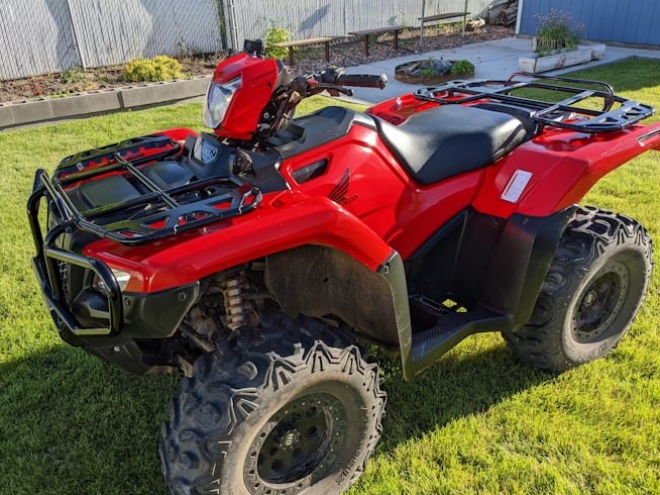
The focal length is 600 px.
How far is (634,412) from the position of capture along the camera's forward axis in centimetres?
290

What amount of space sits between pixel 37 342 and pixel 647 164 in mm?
5522

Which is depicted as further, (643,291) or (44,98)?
(44,98)

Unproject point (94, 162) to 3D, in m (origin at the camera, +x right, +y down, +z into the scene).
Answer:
(-1.06, -0.38, 2.70)

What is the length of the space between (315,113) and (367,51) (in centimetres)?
1032

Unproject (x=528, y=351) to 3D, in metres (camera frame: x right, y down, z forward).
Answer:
(1.00, 0.52, 3.06)

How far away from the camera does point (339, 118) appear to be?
2.46 m

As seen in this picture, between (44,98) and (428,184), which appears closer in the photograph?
(428,184)

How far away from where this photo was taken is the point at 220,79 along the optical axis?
90.6 inches

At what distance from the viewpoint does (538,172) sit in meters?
2.67

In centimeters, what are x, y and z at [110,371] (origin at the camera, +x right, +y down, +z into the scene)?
(-121, 68, 331)

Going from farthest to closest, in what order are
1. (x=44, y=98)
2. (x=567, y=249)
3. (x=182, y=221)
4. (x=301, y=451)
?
1. (x=44, y=98)
2. (x=567, y=249)
3. (x=301, y=451)
4. (x=182, y=221)

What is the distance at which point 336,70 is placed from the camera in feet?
7.78

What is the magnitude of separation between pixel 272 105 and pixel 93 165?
0.92 m

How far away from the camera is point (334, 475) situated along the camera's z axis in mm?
2463

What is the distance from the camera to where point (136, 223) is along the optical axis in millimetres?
1950

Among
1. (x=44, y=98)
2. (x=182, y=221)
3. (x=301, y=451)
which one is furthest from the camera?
(x=44, y=98)

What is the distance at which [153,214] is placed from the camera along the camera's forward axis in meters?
2.01

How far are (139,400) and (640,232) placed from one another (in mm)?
2671

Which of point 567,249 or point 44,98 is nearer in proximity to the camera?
point 567,249

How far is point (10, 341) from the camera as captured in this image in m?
3.56

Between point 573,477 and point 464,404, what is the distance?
1.94 feet

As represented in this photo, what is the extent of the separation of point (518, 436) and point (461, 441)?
268 mm
